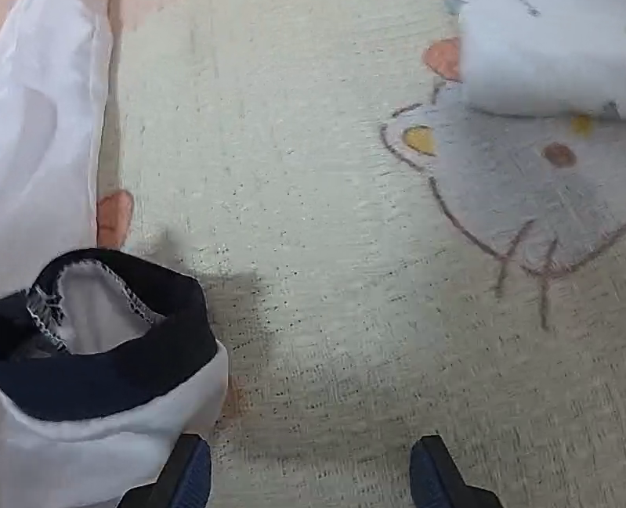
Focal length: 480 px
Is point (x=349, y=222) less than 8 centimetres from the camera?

Nope

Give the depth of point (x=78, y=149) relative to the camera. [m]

0.181 metres

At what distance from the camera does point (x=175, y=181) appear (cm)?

16.5 centimetres

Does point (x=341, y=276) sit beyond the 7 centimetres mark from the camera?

Yep

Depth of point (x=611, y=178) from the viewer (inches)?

4.9 inches

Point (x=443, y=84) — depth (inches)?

6.1 inches

